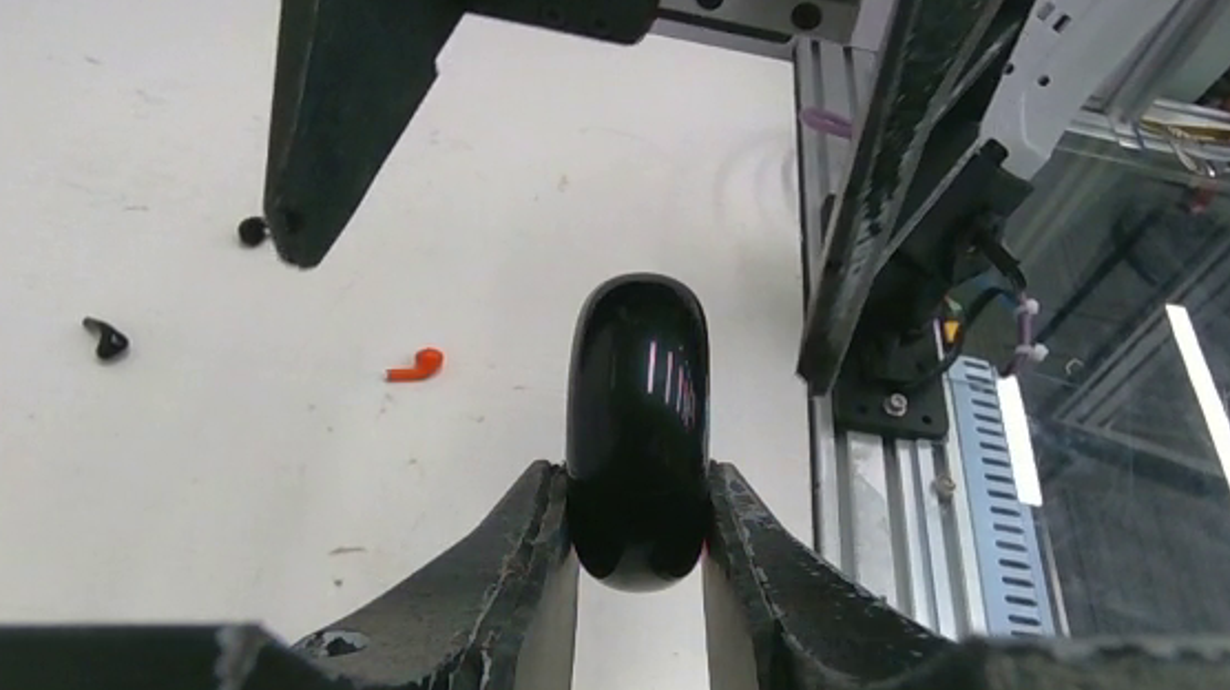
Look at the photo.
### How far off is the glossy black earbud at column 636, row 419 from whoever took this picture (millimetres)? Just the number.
119

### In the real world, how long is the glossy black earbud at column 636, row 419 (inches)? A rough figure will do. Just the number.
2

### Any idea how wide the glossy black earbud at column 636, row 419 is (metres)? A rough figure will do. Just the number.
0.02

